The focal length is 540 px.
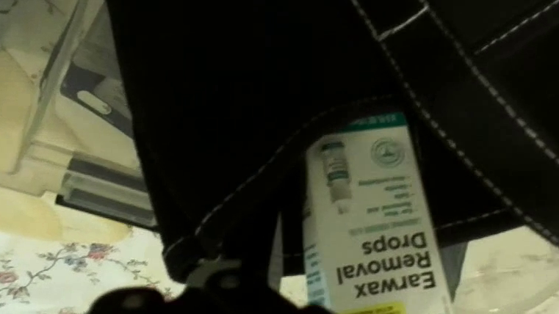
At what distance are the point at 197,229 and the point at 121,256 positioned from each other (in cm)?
47.8

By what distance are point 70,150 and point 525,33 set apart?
0.663ft

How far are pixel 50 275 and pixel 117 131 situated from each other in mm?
479

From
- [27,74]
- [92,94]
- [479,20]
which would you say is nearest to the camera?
[479,20]

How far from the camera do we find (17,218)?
604 millimetres

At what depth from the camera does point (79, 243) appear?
2.066 feet

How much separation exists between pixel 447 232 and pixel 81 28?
0.682 ft

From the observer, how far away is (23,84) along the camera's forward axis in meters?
0.507

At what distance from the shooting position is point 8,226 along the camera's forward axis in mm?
612

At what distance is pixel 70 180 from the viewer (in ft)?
0.801

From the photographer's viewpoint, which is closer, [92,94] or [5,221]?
[92,94]

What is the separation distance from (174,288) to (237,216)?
1.707ft

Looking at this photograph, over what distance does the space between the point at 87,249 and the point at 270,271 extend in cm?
55.3

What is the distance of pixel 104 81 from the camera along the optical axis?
27.1cm

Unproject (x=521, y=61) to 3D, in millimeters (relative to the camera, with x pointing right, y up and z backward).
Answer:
(103, 41, -221)

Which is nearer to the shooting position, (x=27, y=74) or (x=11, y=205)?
(x=27, y=74)

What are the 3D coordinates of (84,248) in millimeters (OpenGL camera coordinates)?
(-219, -104, -635)

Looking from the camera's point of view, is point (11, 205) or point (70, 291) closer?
point (11, 205)

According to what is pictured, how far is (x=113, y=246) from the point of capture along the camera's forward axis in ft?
2.072

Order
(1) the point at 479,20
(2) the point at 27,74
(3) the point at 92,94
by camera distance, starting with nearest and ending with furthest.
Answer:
(1) the point at 479,20
(3) the point at 92,94
(2) the point at 27,74

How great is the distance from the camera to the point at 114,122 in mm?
262

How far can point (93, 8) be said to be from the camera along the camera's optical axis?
11.64 inches

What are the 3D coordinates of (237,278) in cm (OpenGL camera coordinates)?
(-0.9, -2.6, -11.6)
